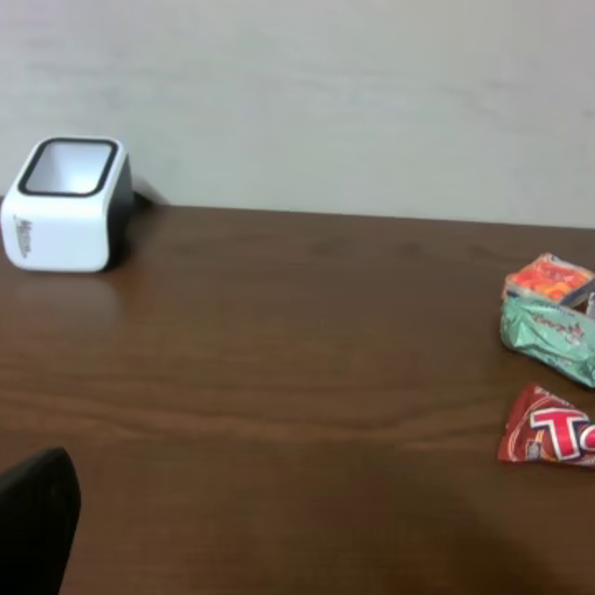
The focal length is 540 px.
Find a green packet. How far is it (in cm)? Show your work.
Pixel: (585, 347)
Edges: (565, 373), (588, 318)
Apparent size = sqrt((588 - 565)**2 + (373 - 318)**2) = 60 px
True size ~ 4.5 cm
Distance = focal length * true size / apparent size = 540 * 4.5 / 60 = 40.5 cm
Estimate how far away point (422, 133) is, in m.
0.57
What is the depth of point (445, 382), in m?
0.38
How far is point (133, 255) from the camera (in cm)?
50.5
